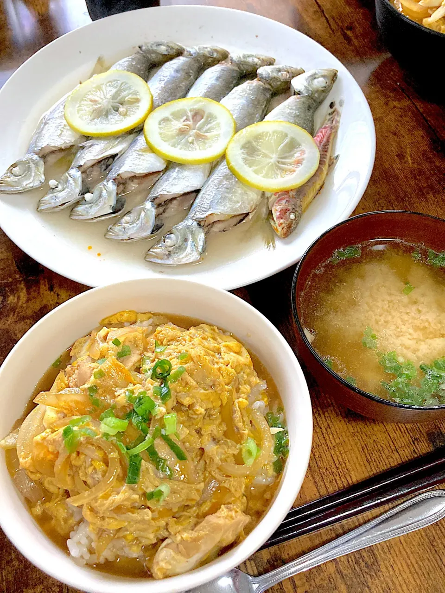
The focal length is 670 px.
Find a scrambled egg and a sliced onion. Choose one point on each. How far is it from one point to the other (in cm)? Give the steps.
Scrambled egg: pixel (174, 463), depth ≈ 27.7 cm
Sliced onion: pixel (105, 480), depth ≈ 26.8 cm
Offset in the image plane ≈ 2.7 cm
Depth offset = 27.7 − 26.8 = 0.9 cm
Distance = √(offset in the image plane² + depth offset²) = √(2.7² + 0.9²) = 2.8 cm
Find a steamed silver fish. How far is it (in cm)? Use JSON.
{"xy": [218, 194], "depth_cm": 43.8}
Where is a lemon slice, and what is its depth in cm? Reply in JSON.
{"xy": [273, 156], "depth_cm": 43.7}
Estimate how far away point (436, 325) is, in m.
0.34
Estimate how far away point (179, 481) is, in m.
0.28
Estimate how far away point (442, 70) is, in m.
0.44
